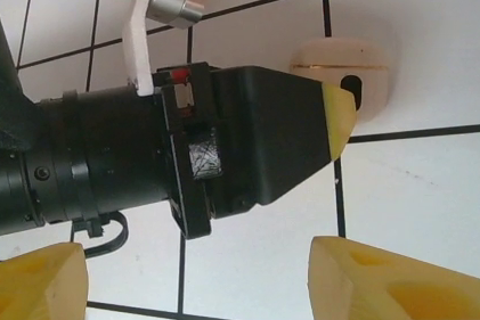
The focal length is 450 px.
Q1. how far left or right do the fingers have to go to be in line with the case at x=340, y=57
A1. Right by 8.0cm.

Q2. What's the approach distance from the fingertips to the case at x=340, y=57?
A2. 15.7cm.

